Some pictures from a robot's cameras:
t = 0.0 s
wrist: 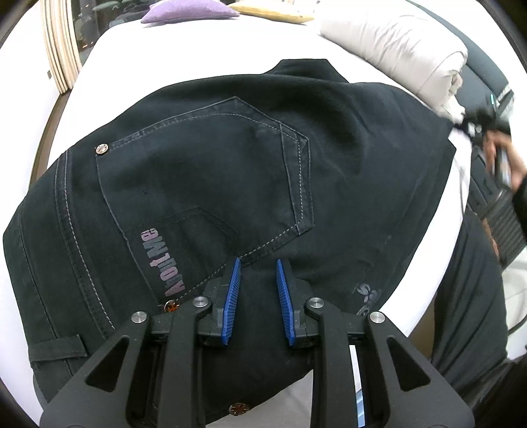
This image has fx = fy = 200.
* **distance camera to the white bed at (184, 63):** 0.25 metres.
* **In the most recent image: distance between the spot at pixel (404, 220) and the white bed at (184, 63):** 0.37 metres.
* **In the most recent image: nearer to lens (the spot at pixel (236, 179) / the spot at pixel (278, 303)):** The spot at pixel (278, 303).
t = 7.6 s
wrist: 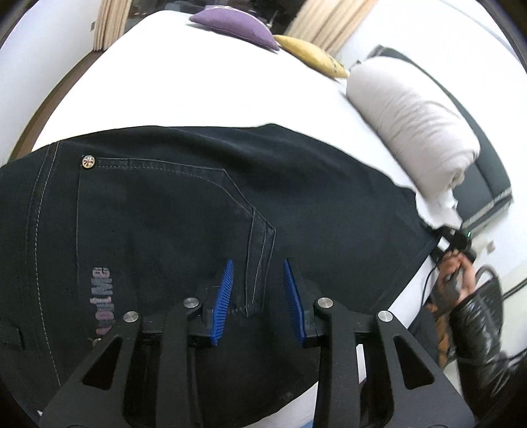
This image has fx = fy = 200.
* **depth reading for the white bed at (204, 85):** 0.28 metres.
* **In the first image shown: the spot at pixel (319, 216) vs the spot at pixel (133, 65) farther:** The spot at pixel (133, 65).
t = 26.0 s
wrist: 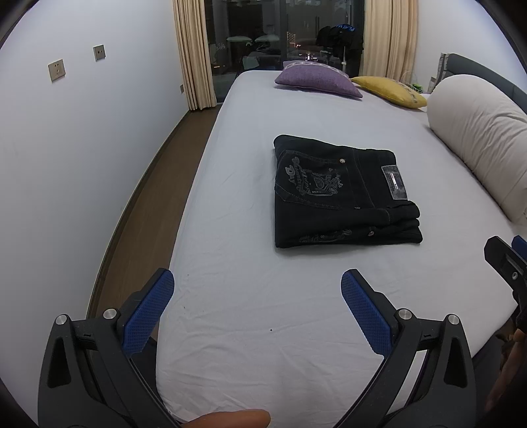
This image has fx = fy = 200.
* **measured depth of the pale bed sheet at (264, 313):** 0.20 metres.
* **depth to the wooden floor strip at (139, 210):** 1.14 metres.
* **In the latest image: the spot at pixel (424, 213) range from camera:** 0.29 metres.
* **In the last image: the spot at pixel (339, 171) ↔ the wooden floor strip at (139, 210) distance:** 1.23 metres.
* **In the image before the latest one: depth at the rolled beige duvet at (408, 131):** 0.54 metres.
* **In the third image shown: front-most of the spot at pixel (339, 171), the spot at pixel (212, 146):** The spot at pixel (339, 171).
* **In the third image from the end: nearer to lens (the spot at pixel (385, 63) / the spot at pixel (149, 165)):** The spot at pixel (149, 165).
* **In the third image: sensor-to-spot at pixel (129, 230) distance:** 1.04 metres.
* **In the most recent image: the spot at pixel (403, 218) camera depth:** 0.26 metres.
